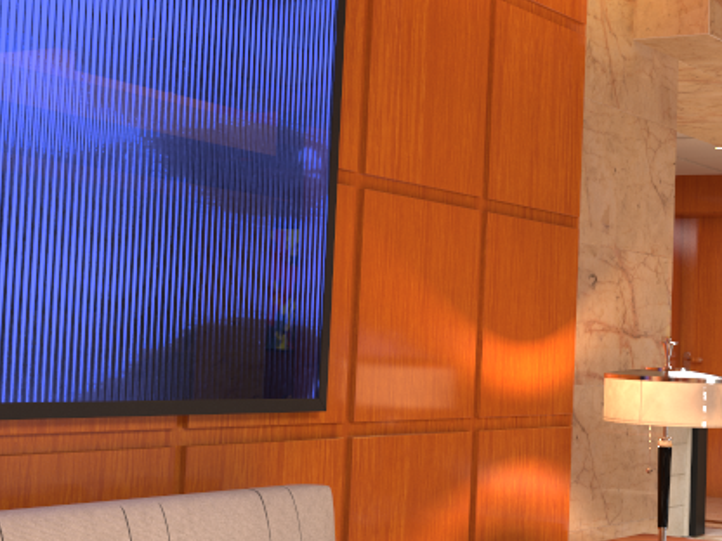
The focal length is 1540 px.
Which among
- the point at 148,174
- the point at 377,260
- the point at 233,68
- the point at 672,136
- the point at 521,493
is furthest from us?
the point at 672,136

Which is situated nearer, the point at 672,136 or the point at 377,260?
the point at 377,260

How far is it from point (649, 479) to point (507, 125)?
207 centimetres

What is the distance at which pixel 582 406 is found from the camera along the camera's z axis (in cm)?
639

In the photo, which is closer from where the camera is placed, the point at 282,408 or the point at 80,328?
the point at 80,328

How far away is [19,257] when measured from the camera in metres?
3.70

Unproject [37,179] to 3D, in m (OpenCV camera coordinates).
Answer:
(-0.78, -0.22, 3.74)

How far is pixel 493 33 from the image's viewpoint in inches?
223

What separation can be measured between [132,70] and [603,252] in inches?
120

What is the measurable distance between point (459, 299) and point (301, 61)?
125 centimetres

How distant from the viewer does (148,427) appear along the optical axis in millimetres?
4152

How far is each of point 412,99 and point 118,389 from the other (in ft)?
5.57

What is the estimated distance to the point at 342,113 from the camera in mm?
4869

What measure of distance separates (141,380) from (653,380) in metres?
2.05

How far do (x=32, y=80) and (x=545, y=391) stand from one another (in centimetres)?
291

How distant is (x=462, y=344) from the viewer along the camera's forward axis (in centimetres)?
549

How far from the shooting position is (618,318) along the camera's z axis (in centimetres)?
667

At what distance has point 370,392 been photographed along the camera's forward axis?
502cm

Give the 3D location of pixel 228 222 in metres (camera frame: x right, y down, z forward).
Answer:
(-0.37, -0.13, 4.33)

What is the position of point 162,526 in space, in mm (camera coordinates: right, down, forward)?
(-484, 624, 3812)

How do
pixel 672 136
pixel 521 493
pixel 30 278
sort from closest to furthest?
pixel 30 278, pixel 521 493, pixel 672 136

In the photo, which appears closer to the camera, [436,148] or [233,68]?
[233,68]

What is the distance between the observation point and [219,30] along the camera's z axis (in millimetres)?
4285
